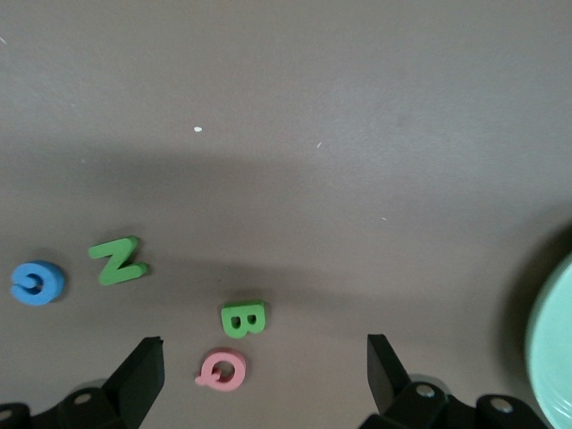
How far ahead of the fingertips, along the gripper's axis, is the pink letter at (209, 377)?
The pink letter at (209, 377): 3.5 inches.

How far the fingers are from the small green foam letter at (243, 317)?
About 3.5 inches.

How far is the pink letter at (209, 377) from the tool's pointing line, up or down, in the wrist camera image?
Should be 2.9 inches down.

How far is the pink letter at (209, 377) displaced sideways from the gripper fingers?
Maybe 1.9 inches left.

